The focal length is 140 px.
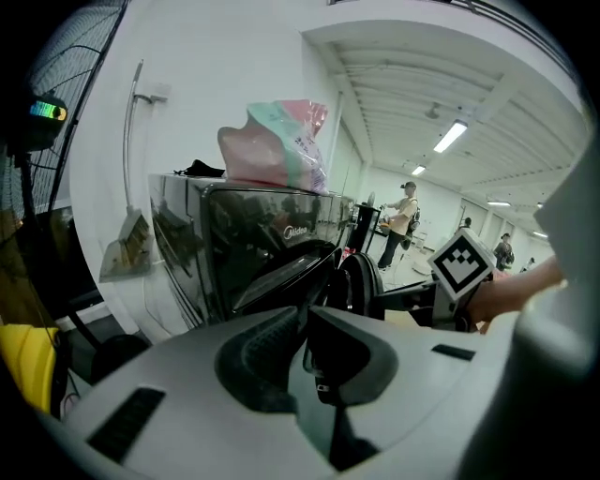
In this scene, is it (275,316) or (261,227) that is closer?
(275,316)

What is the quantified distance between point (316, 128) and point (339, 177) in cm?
299.1

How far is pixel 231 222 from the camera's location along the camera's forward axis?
0.341ft

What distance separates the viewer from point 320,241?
0.256m

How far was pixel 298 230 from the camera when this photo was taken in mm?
183

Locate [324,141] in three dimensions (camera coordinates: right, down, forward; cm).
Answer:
(31.5, -129.9, 161.0)

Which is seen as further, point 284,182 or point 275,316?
point 284,182

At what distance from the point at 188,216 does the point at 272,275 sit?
0.369ft

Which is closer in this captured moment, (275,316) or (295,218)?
(275,316)

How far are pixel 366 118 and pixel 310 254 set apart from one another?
3468 mm

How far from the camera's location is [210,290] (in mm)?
117

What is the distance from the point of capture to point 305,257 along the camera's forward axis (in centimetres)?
22.7

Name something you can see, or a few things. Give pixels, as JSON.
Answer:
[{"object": "door", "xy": [364, 281]}]

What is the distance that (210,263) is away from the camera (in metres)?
0.100

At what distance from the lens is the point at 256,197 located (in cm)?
11.5

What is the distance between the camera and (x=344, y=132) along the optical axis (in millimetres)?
2361

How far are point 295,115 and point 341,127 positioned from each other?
9.641 feet

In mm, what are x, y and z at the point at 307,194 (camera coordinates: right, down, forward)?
(9, -59, 175)
